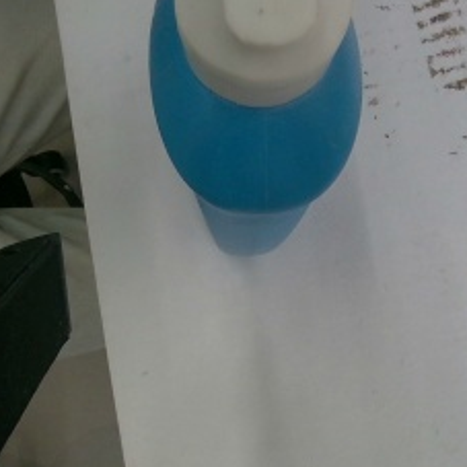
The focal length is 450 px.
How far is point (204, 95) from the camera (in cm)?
9.3
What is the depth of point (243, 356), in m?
0.257
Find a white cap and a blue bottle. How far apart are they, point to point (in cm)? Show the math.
White cap: at (266, 25), depth ~ 7.1 cm
Blue bottle: at (256, 134), depth ~ 9.6 cm
Gap across the image ~ 1.2 cm
Depth gap = 9.6 - 7.1 = 2.5 cm
Total distance = sqrt(gap across the image**2 + depth gap**2) = sqrt(1.2**2 + 2.5**2) = 2.8 cm
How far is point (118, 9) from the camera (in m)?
0.284
